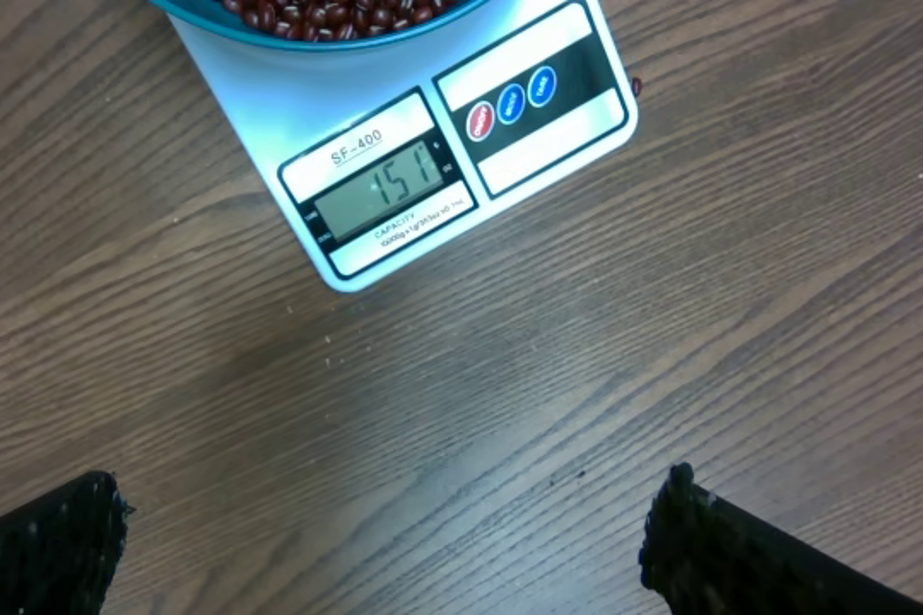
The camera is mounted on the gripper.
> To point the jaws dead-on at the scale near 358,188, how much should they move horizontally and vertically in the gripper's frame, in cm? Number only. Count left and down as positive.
1.6, -1.5
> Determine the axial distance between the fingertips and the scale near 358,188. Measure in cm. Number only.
16.2
